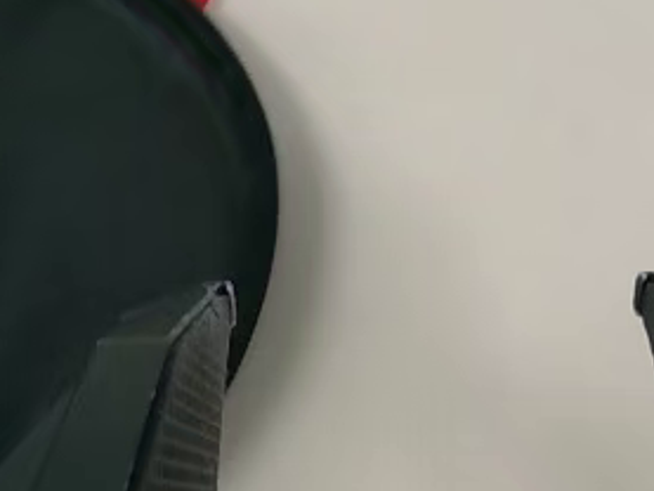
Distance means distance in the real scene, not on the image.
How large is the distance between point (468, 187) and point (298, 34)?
66mm

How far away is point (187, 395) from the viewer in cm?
8.0

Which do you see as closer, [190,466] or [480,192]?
[190,466]

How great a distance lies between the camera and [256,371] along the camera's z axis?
22.1cm

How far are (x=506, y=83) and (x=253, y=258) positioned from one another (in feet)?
0.341

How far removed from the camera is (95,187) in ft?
0.753

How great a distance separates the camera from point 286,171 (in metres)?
0.247

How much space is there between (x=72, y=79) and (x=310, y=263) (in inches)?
3.07

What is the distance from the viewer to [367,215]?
24.6 cm

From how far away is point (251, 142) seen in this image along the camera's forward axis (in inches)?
9.50

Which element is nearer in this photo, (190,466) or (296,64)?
(190,466)

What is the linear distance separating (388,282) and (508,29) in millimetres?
103

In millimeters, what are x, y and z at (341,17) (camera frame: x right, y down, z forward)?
(4, -68, 276)

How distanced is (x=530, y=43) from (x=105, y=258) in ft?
0.496

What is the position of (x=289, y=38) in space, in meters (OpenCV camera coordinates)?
(-0.011, -0.059, 0.266)

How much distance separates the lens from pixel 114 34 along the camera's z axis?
0.814 ft

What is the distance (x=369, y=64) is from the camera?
270 mm

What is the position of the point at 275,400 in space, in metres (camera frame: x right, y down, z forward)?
(-0.012, 0.036, 0.218)

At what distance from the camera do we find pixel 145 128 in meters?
0.234
